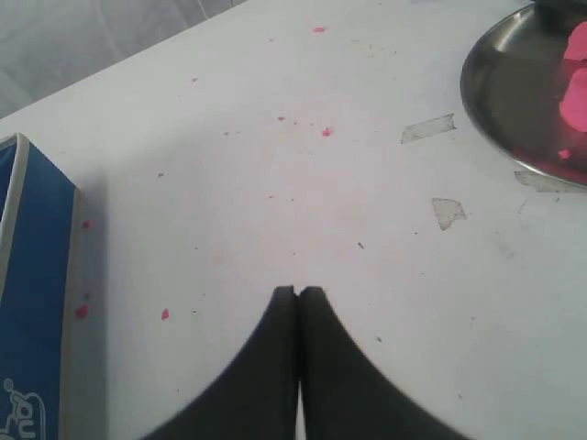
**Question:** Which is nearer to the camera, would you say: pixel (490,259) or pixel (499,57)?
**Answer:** pixel (490,259)

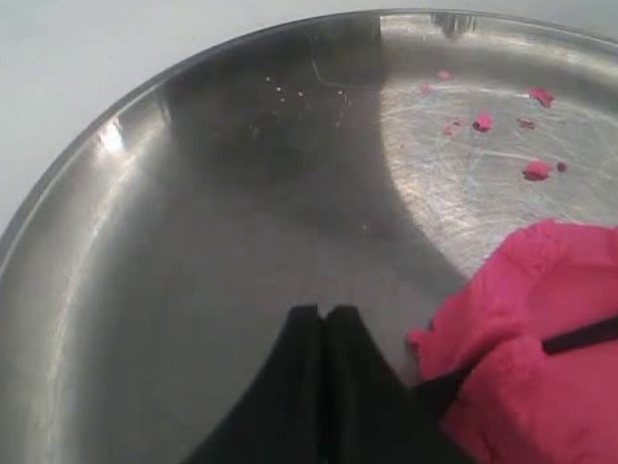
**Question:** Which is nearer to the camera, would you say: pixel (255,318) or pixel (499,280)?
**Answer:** pixel (499,280)

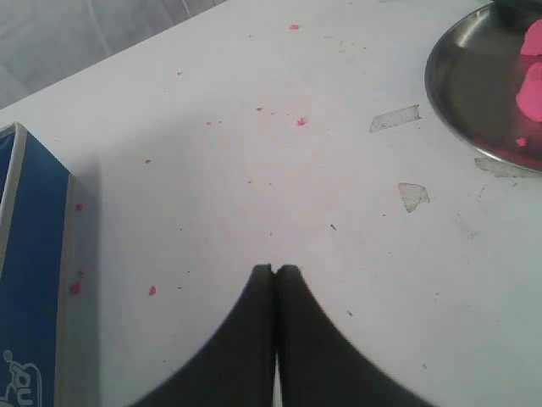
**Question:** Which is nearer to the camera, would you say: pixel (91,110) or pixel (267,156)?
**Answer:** pixel (267,156)

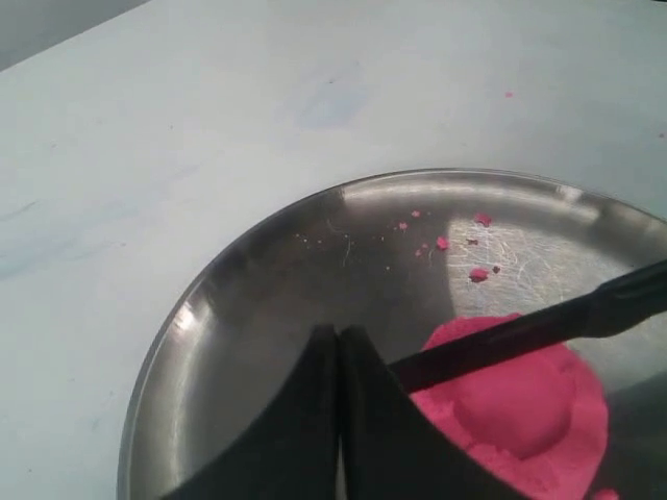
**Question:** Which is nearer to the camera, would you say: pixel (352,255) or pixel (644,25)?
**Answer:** pixel (352,255)

